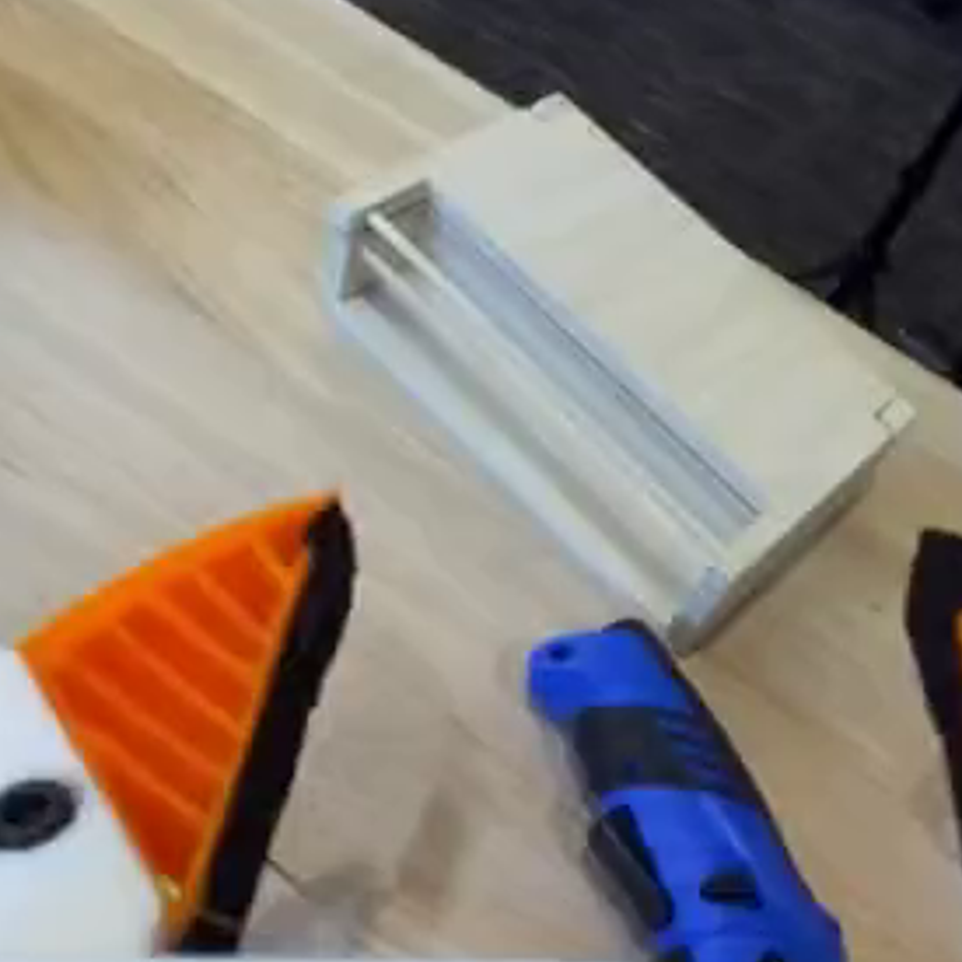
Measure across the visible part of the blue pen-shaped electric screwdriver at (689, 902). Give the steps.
Real size ≈ 4.7 cm
Edge pixels: (635, 927), (788, 858)
Apparent size = √((788 - 635)² + (927 - 858)²) = 168 px
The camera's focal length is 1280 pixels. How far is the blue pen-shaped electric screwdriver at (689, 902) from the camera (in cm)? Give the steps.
Distance from the camera = focal length · real size / apparent size = 1280 · 4.7 / 168 = 35.8 cm
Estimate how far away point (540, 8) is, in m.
2.010
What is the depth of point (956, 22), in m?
2.333
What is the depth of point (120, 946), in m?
0.137
